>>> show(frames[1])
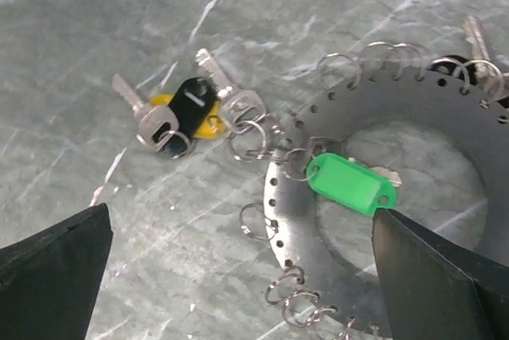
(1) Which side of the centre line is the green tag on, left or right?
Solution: right
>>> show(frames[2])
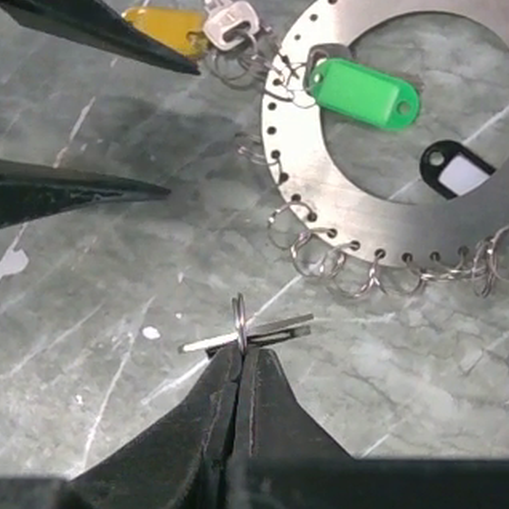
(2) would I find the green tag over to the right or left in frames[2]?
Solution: right
